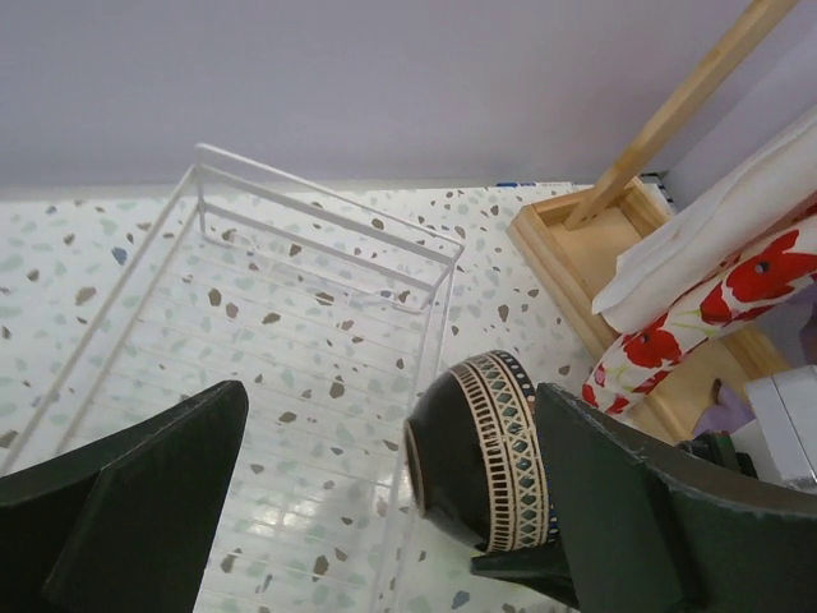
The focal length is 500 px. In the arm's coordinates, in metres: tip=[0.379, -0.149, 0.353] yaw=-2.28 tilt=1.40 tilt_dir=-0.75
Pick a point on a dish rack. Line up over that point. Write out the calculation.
Dish rack: at (299, 296)
Where the gripper would land: (293, 536)
Gap right in the picture ≈ -0.024 m
Gap up in the picture ≈ 0.238 m
Picture right, in the arm's axes = (cos(yaw), sin(yaw)) = (cos(-2.28), sin(-2.28)) = (-0.651, -0.759)
Picture up, in the arm's axes = (-sin(yaw), cos(yaw)) = (0.759, -0.651)
Move = gap right * picture right + gap up * picture up = -0.024 * (-0.651, -0.759) + 0.238 * (0.759, -0.651) = (0.196, -0.137) m
New position = tip + move = (0.379, -0.149) + (0.196, -0.137) = (0.575, -0.286) m
Length of the move = sqrt(0.196^2 + (-0.137)^2) = 0.239 m
Lined up already (within 0.02 m)? 0.239 >= 0.02, so no
